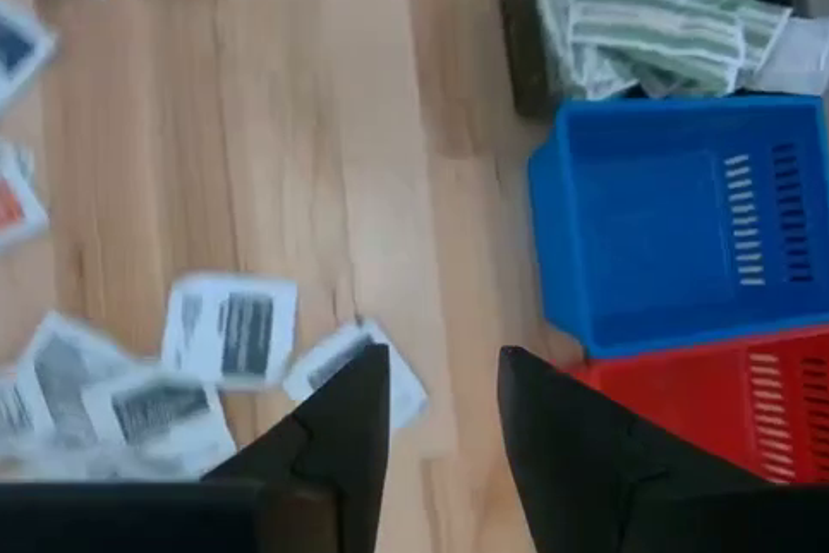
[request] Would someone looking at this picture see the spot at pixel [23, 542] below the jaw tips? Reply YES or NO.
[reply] YES
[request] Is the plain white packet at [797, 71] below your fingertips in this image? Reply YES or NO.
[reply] NO
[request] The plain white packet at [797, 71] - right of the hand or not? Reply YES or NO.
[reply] YES
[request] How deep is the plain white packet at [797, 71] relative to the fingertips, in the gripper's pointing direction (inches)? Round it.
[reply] 8in
